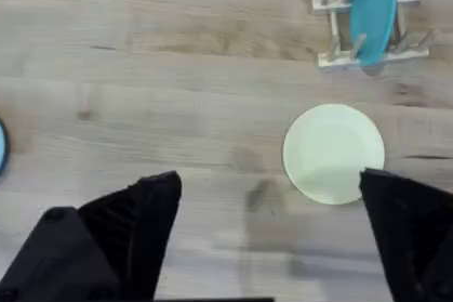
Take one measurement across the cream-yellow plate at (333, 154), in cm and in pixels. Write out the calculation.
True size ≈ 11.5 cm
Edges: (300, 193), (362, 113)
Apparent size = √((362 - 300)² + (193 - 113)²) = 101 px
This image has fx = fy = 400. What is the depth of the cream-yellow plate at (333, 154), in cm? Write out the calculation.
Distance from the camera = focal length × true size / apparent size = 400 × 11.5 / 101 = 45.5 cm
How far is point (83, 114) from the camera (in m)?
0.471
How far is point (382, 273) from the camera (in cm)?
44.2
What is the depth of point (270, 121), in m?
0.463
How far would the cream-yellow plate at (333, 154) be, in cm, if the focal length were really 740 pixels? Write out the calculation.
Distance from the camera = focal length × true size / apparent size = 740 × 11.5 / 101 = 84.3 cm
